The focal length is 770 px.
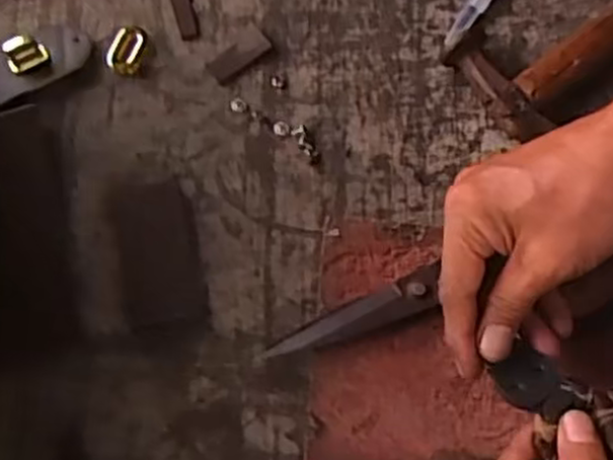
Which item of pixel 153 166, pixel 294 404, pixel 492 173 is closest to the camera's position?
pixel 492 173

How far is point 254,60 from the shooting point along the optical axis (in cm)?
50.1

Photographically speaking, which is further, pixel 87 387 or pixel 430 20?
pixel 430 20

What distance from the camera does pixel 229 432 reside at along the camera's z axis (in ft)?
1.404

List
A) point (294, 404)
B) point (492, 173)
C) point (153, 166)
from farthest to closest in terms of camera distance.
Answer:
1. point (153, 166)
2. point (294, 404)
3. point (492, 173)

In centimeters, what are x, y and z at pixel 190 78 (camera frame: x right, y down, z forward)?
(-7.4, -9.7, 50.1)

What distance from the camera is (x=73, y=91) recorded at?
0.496 meters

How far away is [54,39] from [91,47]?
25mm

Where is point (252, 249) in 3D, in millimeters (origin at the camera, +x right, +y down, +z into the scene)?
(-32, 12, 463)

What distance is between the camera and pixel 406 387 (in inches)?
16.24

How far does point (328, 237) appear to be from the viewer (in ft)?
1.445

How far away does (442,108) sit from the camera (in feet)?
1.609

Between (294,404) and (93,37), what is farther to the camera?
(93,37)

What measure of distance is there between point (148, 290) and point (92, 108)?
0.413 ft

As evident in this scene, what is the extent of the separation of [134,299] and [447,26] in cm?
26.7

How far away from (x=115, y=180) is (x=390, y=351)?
0.195 meters

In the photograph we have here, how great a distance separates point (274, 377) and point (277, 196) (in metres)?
0.110

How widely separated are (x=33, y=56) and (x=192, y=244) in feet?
0.528

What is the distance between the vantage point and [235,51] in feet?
1.651

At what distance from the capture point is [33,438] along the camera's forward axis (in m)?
0.434

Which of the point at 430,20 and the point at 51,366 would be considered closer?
the point at 51,366

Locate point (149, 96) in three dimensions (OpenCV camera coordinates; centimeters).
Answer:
(-10.0, -8.5, 49.9)

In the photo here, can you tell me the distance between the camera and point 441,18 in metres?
0.512
